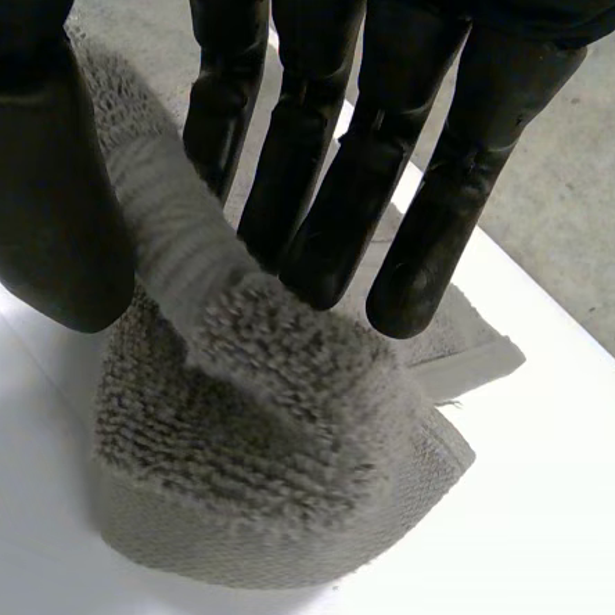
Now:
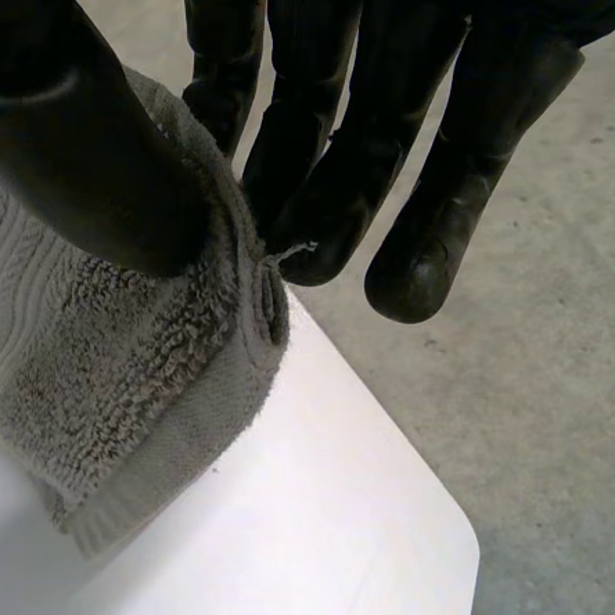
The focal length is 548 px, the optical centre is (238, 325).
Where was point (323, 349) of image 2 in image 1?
[528, 285]
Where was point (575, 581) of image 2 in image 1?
out of view
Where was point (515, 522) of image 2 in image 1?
out of view
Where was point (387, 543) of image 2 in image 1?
out of view
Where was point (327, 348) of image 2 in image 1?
[531, 284]
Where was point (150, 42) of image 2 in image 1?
out of view
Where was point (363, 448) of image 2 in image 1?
out of view
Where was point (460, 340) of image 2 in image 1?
out of view
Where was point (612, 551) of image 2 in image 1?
out of view
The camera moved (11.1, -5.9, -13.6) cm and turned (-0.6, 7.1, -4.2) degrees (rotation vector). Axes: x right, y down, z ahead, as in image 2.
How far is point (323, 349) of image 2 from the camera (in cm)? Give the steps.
In image 1: (528, 285)
Lens distortion: small
Corrected for the turn = (528, 285) rotated by (0.6, -7.1, 4.2) degrees = (448, 299)
Parallax in x = 448 − 323 = 125 px
Pixels from centre = 448 − 238 = 210 px
Depth = (focal length × move right − pixels from centre × move ahead) / parallax = (548 × 11.1 − 210 × (-13.6)) / 125 = (6082.8 − (-2856)) / 125 = 8938.8 / 125 = 71.5 cm
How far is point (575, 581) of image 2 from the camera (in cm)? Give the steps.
In image 1: out of view, so can't triangulate
Estimated depth ≈ 65.3 cm
